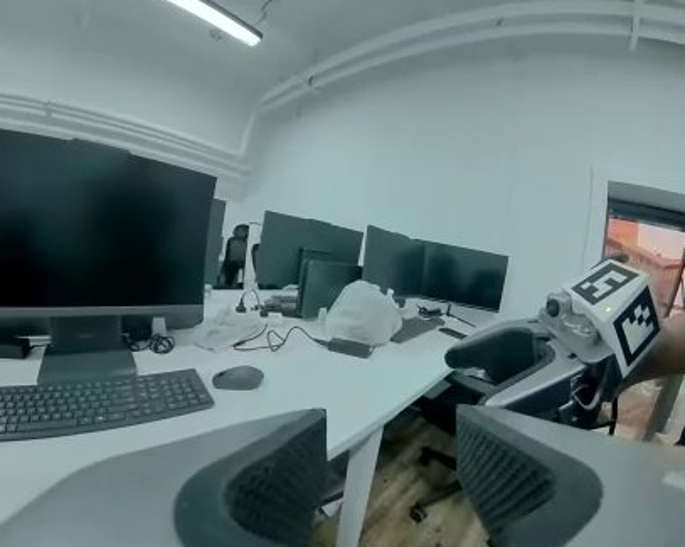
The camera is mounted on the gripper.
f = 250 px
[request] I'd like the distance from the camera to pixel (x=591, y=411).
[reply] 0.14 m.
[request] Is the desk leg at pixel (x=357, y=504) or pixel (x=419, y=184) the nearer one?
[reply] The desk leg at pixel (x=357, y=504).
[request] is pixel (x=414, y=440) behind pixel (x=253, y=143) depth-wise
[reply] No.
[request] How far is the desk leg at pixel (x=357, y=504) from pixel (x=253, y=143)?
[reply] 3.84 m.
